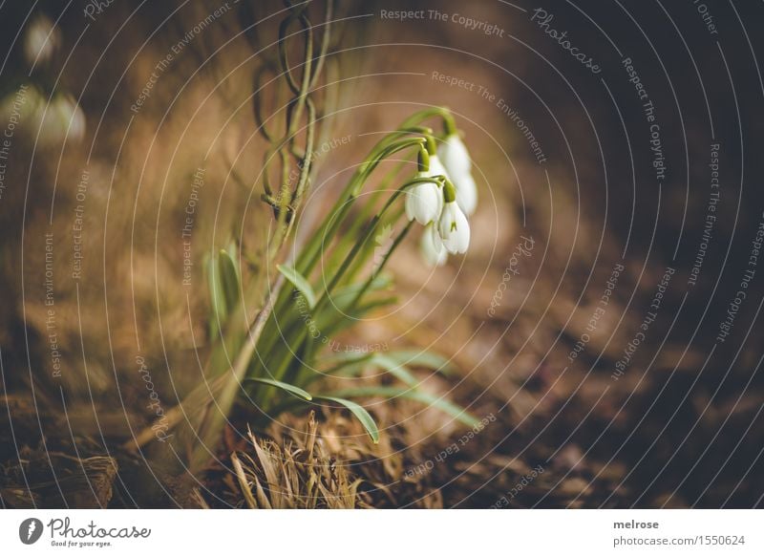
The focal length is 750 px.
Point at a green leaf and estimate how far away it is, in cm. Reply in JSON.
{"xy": [415, 397], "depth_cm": 28.2}
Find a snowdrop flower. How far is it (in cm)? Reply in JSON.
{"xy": [459, 171], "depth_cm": 26.3}
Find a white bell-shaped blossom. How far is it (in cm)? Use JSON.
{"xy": [454, 228], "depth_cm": 24.6}
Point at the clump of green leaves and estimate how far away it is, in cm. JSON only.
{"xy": [336, 295], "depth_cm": 27.4}
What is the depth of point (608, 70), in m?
0.304
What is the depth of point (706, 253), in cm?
29.9
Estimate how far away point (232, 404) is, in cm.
26.7
